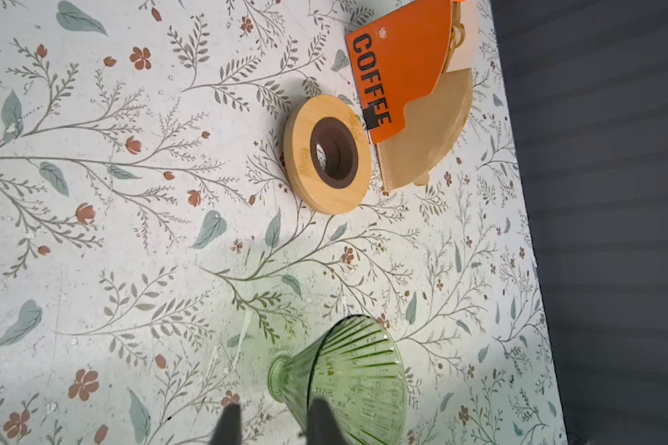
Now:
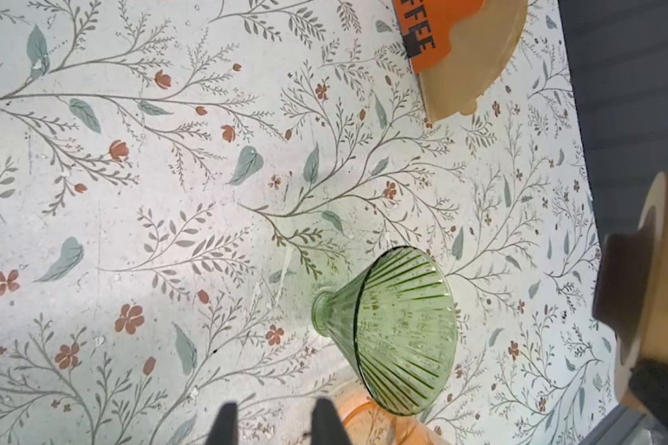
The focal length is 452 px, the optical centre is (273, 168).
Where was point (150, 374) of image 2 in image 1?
[101, 443]
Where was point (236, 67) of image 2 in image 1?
[205, 134]
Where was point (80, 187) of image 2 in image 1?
[43, 250]
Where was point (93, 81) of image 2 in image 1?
[65, 145]
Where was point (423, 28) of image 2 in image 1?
[381, 104]
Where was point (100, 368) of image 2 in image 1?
[50, 437]
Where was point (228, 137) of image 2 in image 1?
[194, 202]
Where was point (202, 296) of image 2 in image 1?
[159, 361]
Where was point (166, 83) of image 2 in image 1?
[136, 148]
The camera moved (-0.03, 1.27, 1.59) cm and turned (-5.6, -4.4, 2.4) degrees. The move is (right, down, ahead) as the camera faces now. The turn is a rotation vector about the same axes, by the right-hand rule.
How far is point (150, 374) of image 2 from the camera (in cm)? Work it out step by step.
In image 1: (101, 443)
Lens distortion: small, but non-square pixels can throw off triangulation
Depth ~ 26.8 cm
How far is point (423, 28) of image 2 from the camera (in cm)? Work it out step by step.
In image 1: (381, 104)
Lens distortion: small, but non-square pixels can throw off triangulation
Depth ~ 42.0 cm
